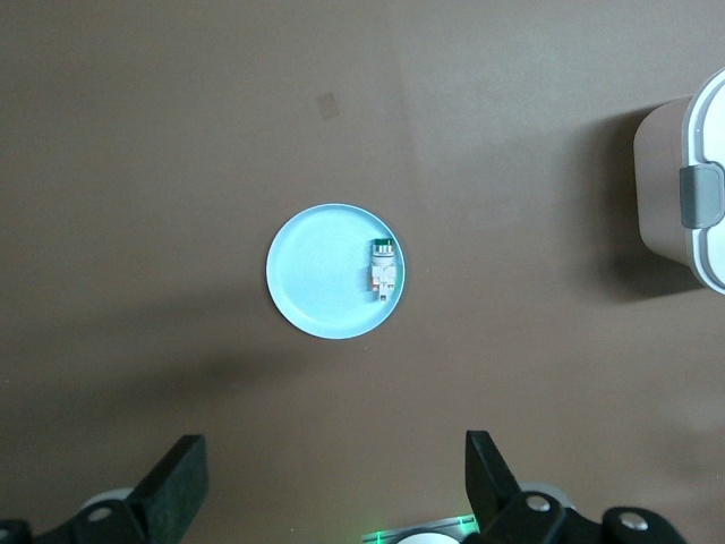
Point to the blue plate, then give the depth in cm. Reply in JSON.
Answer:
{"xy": [317, 285], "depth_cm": 60.6}

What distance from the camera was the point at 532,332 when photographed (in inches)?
24.66

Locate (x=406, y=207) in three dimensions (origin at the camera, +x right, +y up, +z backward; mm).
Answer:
(53, 92, -587)

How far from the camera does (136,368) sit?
2.067 ft

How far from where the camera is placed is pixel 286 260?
59.7 cm

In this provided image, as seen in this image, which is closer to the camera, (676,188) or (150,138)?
(676,188)

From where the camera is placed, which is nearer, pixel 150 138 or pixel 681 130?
pixel 681 130

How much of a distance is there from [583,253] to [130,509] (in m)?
0.617

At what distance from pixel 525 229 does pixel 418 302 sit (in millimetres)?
175

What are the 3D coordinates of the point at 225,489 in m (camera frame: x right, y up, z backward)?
(-0.217, -0.329, -0.675)

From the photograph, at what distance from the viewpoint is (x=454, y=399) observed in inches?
25.49

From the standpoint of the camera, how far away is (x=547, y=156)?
574 millimetres

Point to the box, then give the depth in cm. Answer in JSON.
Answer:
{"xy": [674, 180], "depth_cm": 47.1}

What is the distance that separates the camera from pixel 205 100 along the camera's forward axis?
0.554 meters

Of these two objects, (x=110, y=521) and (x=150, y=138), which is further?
(x=150, y=138)

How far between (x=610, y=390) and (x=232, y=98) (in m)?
0.669

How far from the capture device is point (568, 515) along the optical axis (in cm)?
10.3

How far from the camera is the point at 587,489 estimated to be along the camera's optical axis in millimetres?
682

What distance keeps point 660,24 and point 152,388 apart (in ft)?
2.739
